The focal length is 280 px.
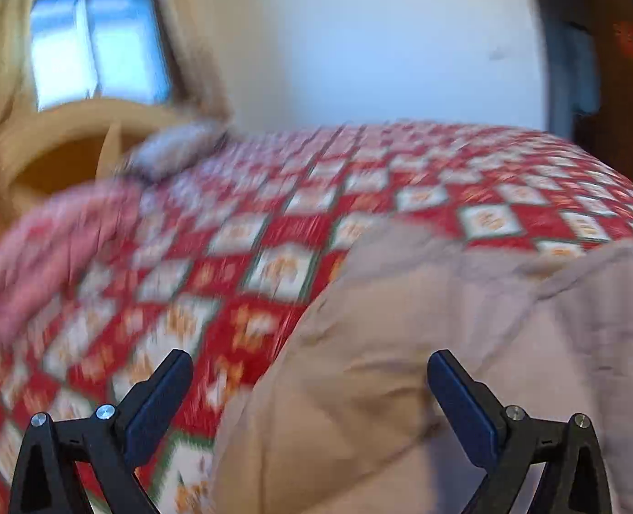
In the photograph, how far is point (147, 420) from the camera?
0.061 meters

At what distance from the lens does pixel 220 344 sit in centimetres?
24.0

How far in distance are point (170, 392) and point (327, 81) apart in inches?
77.39

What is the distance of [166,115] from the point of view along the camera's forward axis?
121.2cm

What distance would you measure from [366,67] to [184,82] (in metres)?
1.150

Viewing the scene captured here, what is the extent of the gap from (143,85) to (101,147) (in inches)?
27.16

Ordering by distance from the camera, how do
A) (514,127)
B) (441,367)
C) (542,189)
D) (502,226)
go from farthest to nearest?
1. (514,127)
2. (542,189)
3. (502,226)
4. (441,367)

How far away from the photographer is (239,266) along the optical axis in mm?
342

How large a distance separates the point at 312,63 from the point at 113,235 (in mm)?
1663

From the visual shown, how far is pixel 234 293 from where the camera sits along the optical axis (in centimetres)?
30.1

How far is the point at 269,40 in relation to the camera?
145.5 centimetres

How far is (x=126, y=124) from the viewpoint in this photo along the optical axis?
0.975 meters

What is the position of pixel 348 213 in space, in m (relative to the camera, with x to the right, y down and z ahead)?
(0.047, -0.064, 0.411)

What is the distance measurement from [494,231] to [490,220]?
1.13 inches

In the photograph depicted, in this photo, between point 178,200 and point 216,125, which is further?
point 216,125

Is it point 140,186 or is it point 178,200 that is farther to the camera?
point 140,186

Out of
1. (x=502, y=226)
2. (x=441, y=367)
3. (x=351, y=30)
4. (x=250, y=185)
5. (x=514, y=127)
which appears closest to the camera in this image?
(x=441, y=367)

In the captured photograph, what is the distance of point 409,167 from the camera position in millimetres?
542

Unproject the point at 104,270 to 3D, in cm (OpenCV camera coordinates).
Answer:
(-40.6, 2.1, 43.1)

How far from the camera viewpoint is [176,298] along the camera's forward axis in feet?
1.036

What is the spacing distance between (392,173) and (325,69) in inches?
59.22

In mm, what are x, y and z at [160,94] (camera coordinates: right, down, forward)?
(-950, -1018, 1336)

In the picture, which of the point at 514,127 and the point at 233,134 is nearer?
the point at 514,127
